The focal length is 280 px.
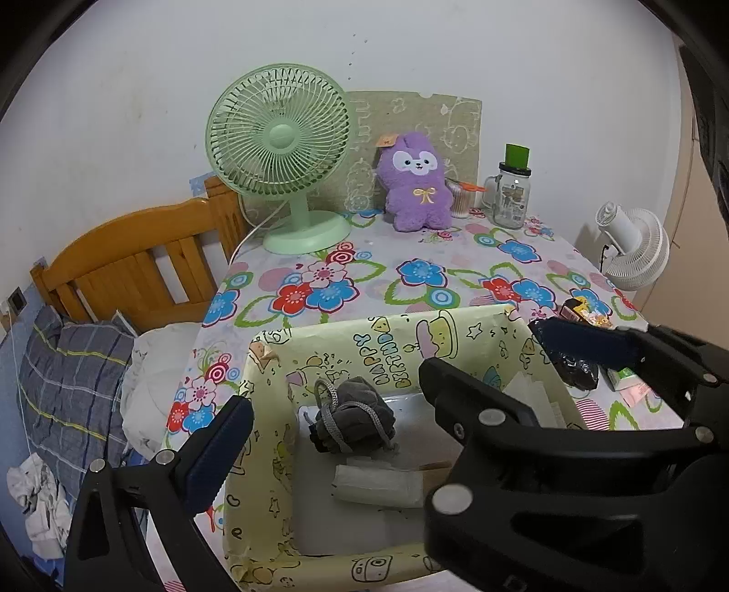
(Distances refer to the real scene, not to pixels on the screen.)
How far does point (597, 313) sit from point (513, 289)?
13.4 cm

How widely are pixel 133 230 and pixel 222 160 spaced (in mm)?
422

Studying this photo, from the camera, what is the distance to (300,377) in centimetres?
20.8

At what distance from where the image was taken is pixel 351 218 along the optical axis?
1.925 feet

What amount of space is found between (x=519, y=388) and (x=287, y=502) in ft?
0.538

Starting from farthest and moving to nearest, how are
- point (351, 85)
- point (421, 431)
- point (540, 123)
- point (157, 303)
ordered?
point (157, 303)
point (540, 123)
point (351, 85)
point (421, 431)

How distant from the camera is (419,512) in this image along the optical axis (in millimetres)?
167

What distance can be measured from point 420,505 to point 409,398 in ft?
0.316

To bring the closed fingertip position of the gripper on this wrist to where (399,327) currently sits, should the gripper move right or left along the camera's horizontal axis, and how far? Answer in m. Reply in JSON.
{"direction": "right", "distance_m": 0.022}

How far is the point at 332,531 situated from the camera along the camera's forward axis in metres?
0.158

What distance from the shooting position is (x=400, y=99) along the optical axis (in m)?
0.458

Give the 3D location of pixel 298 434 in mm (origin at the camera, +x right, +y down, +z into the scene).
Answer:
(-57, 97, 215)

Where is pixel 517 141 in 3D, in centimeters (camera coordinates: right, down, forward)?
(37.8, -44.6, 52.8)

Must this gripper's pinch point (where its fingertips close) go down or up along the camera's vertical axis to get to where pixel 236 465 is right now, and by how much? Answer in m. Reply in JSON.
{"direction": "down", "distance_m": 0.037}

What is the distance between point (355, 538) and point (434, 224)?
0.514 metres

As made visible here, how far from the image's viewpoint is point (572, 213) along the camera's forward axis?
66.9 cm

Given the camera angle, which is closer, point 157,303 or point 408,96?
point 408,96

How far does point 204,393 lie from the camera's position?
0.259 meters

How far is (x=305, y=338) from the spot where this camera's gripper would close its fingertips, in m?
0.072

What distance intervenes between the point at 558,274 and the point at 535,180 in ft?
1.254

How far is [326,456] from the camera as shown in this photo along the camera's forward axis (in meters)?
0.204

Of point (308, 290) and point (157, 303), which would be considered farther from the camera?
point (157, 303)

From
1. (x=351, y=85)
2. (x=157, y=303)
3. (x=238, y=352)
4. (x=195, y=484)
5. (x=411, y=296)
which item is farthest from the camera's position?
(x=157, y=303)

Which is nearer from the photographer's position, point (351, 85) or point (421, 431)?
point (421, 431)

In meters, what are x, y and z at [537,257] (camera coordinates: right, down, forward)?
(0.315, -0.111, 0.442)

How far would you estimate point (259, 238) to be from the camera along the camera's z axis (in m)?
0.540

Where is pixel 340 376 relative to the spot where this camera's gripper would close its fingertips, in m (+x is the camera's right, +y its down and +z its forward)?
(-0.020, 0.009, 0.079)
